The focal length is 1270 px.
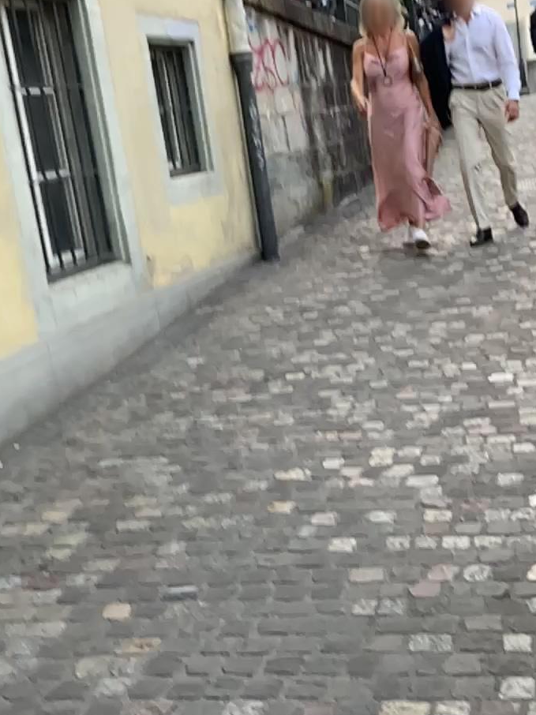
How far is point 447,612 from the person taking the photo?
3182 millimetres

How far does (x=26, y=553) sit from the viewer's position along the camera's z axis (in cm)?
394

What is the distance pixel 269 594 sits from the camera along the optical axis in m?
3.42

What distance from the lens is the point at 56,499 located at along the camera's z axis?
14.4 feet

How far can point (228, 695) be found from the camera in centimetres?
293
